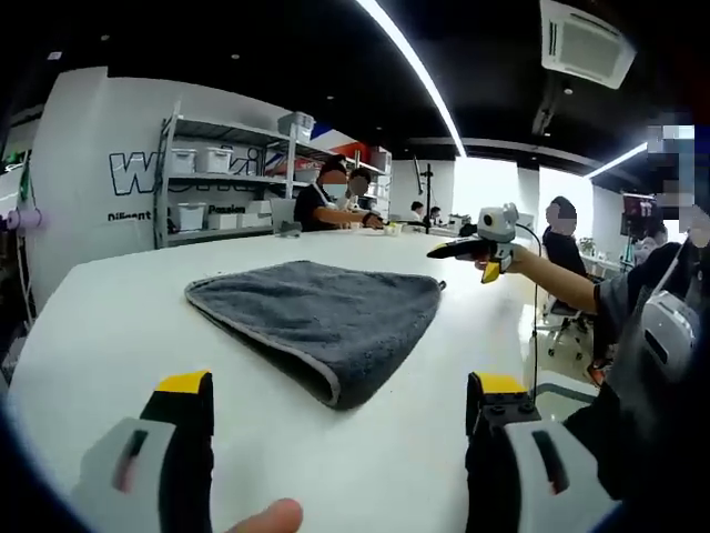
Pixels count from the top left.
what is the distance from camera to the spot at (x=450, y=169) minus the distance to the spot at (x=489, y=355)
(in cm) Round it.
=> about 589 cm
The grey towel at (x=322, y=317) closer than 12 cm to the lens?
=> nope
Give me the range from the camera to the spot at (x=493, y=401). (in cm) Round it.
=> about 7 cm
Tell me the distance from the camera to the spot at (x=250, y=173). (in cm) Round it.
=> about 303 cm
depth from camera for the spot at (x=185, y=315)
(in cm) Round it.
=> about 28 cm
In three-dimensional space, how far apart are the spot at (x=493, y=401) and the grey towel at (x=322, y=317) in cm? Round it.
=> about 22 cm
So how far away from us is the spot at (x=215, y=180) in this picture in cm? Round it.
=> about 244 cm
